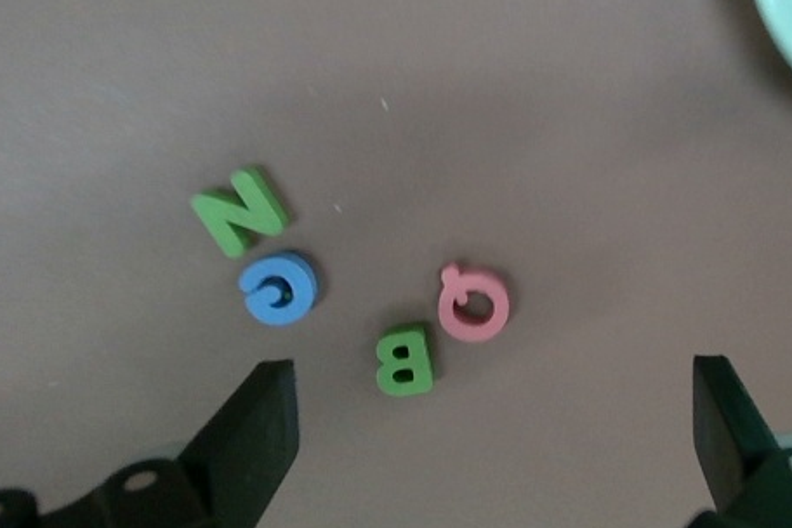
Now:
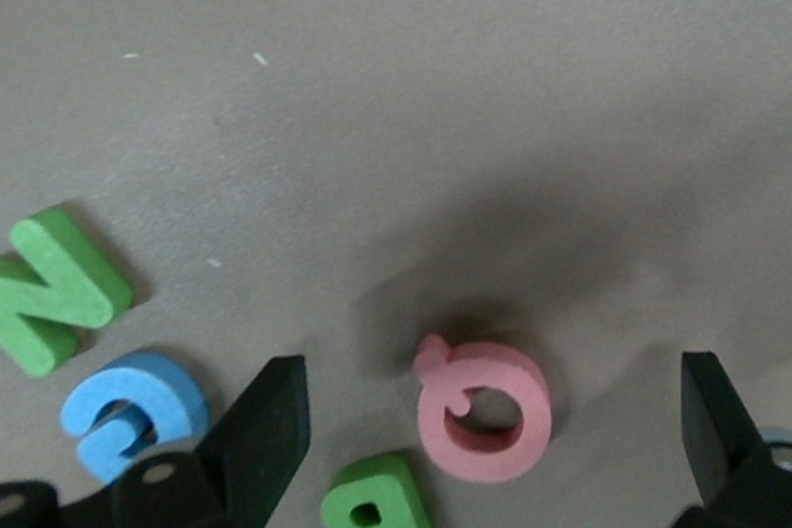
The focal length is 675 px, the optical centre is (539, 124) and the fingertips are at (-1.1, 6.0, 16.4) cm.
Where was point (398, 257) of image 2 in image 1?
[440, 217]
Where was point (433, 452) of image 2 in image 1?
[444, 323]
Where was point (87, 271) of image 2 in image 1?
[271, 204]
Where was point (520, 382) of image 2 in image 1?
[495, 290]
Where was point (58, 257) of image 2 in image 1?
[256, 194]
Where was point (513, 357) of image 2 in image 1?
[493, 276]
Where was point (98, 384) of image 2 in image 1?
[263, 265]
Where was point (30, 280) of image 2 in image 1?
[237, 204]
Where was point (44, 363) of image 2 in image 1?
[237, 251]
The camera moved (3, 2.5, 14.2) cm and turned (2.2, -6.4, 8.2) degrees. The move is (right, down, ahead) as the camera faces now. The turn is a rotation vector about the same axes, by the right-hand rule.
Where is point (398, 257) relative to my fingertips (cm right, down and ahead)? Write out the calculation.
Same point in image 1: (440, 217)
Lens distortion: small
Corrected for the turn = (440, 217) rotated by (-2.2, 6.4, -8.2) degrees = (531, 250)
Shift in x = 531 - 398 = 133 px
Pixels from centre = 531 - 539 = -8 px
Depth = (focal length · move right - pixels from centre · move ahead) / shift = (675 · 3 - (-8) · 14.2) / 133 = (2025 - (-113.6)) / 133 = 2138.6 / 133 = 16.1 cm
Right of the camera = (x - centre x) · depth / focal length = (398 - 539) · 16.1 / 675 = -3.4 cm
Down from the camera = (y - centre y) · depth / focal length = (257 - 124) · 16.1 / 675 = 3.2 cm
From the fingertips = (right, down, depth) - fingertips = (-3.4, 3.2, 16.1) - (-1.1, 6.0, 16.4) = (-2.3, -2.8, -0.3) cm
Between the fingers? no
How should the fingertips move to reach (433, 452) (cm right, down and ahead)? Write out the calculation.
Same point in image 1: (444, 323)
Lens distortion: small
Corrected for the turn = (444, 323) rotated by (-2.2, 6.4, -8.2) degrees = (550, 356)
Shift in x = 550 - 433 = 117 px
Pixels from centre = 550 - 539 = 11 px
Depth = (focal length · move right - pixels from centre · move ahead) / shift = (675 · 3 - 11 · 14.2) / 117 = (2025 - 156.2) / 117 = 1868.8 / 117 = 16.0 cm
Right of the camera = (x - centre x) · depth / focal length = (433 - 539) · 16.0 / 675 = -2.5 cm
Down from the camera = (y - centre y) · depth / focal length = (452 - 124) · 16.0 / 675 = 7.8 cm
From the fingertips = (right, down, depth) - fingertips = (-2.5, 7.8, 16.0) - (-1.1, 6.0, 16.4) = (-1.4, 1.8, -0.4) cm
Between the fingers? maybe
